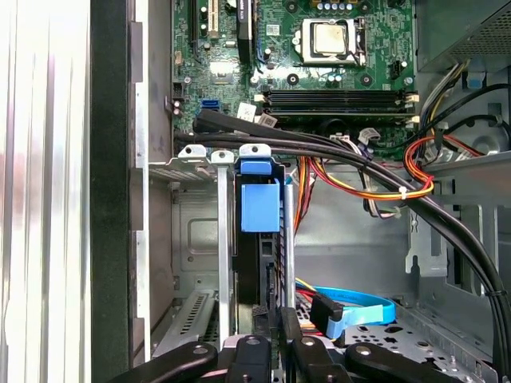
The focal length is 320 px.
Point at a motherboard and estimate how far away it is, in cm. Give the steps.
Position in the image: (320, 67)
Endpoints: (172, 73), (413, 73)
Size in the image = 413 - 172 = 241 px
Physical size ≈ 24.4 cm
Distance from the camera = focal length × physical size / size in the image = 320 × 24.4 / 241 = 32.4 cm
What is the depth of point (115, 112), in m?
0.155
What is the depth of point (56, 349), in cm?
32.4
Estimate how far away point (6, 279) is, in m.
0.323
